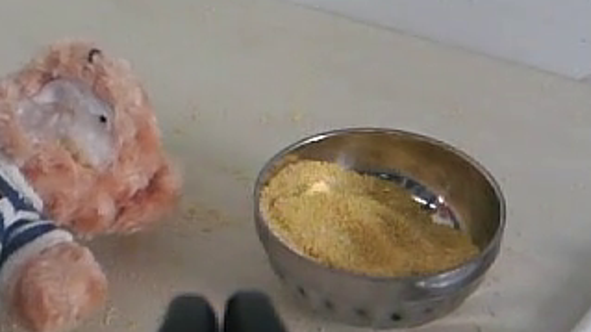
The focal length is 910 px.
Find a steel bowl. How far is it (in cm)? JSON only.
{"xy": [445, 180], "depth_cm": 54.3}
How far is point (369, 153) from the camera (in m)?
0.567
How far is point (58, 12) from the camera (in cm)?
88.7
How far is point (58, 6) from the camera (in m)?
0.900
